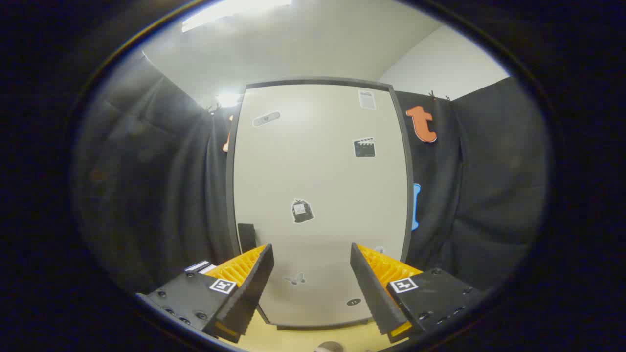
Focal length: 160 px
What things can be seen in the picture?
Gripper fingers, a pale panel with stickers, dark curtains, an orange letter
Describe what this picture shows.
A two-fingered gripper faces a pale, dark-edged panel with several stickers on it, with dark curtains on both sides.
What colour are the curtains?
Black or dark grey
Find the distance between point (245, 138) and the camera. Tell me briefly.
Looking through the camera, point (245, 138) is about 0.288 m away.
